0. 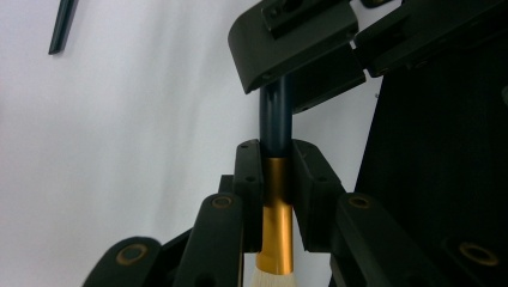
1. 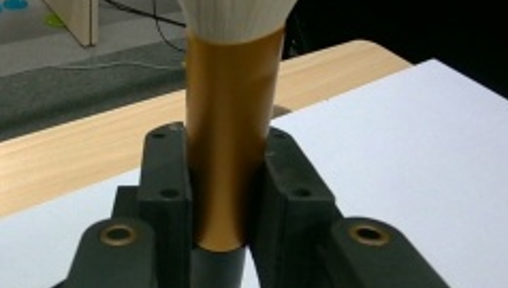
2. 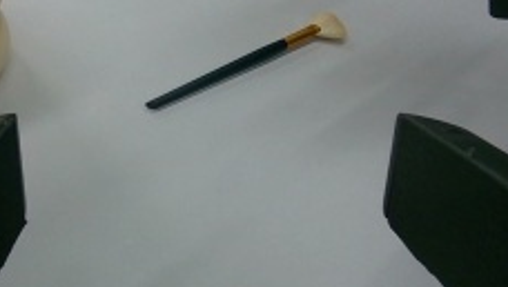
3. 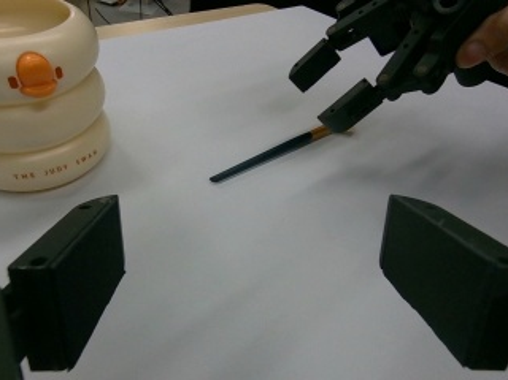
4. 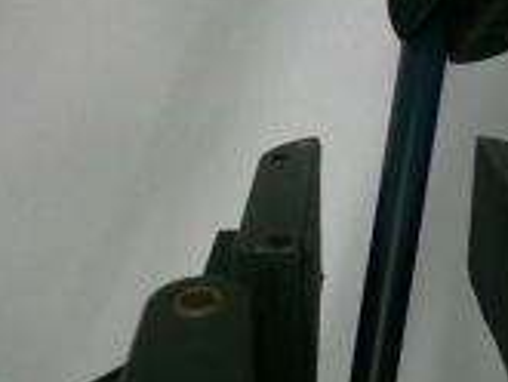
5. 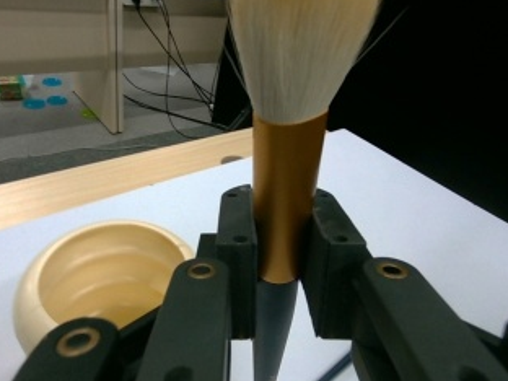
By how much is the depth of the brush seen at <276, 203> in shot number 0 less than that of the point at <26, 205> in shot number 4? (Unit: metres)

0.091m

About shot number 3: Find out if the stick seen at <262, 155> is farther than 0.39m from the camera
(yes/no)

no

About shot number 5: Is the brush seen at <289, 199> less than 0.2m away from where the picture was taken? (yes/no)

yes

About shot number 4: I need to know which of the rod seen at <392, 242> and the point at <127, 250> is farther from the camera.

the point at <127, 250>

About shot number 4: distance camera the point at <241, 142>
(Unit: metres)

roughly 0.186m

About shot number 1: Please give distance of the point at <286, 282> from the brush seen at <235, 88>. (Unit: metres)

roughly 0.035m

